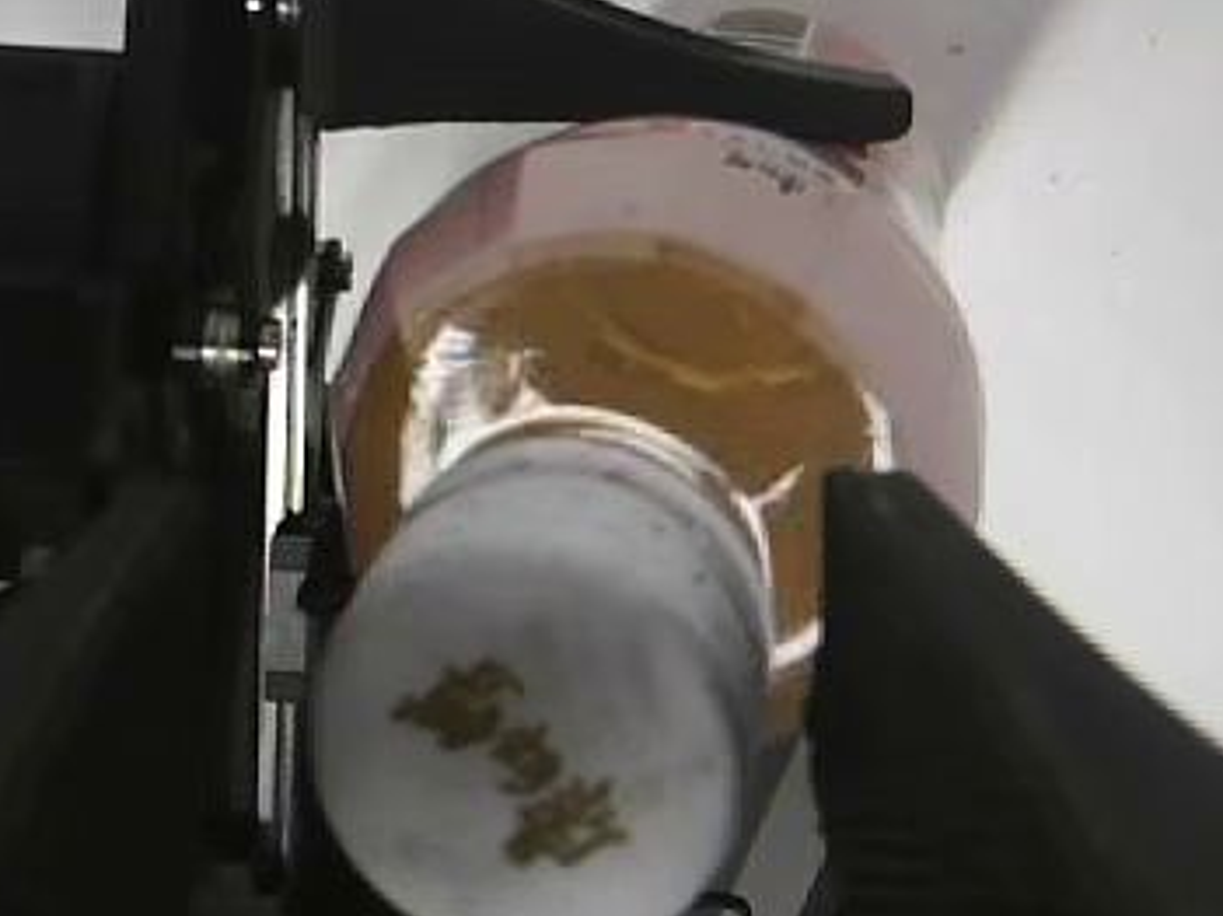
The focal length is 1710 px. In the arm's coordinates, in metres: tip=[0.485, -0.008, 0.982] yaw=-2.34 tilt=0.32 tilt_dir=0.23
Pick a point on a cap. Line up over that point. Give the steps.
Cap: pixel (543, 732)
Spot straight below the gripper: (515, 603)
Offset right in the image ≈ 0.006 m
Offset up in the image ≈ -0.002 m
Image right, in the arm's axes = (cos(yaw), sin(yaw)) = (cos(-2.34), sin(-2.34)) = (-0.696, -0.718)
Image up, in the arm's axes = (-sin(yaw), cos(yaw)) = (0.718, -0.696)
Move = offset right · image right + offset up · image up = 0.006 · (-0.696, -0.718) + (-0.002) · (0.718, -0.696) = (-0.006, -0.003) m
Target = tip + move = (0.485, -0.008) + (-0.006, -0.003) = (0.479, -0.011) m
Distance to move = √((-0.006)² + (-0.003)²) = 0.007 m
Lined up before the move (within 0.02 m)? 0.007 < 0.02, so yes
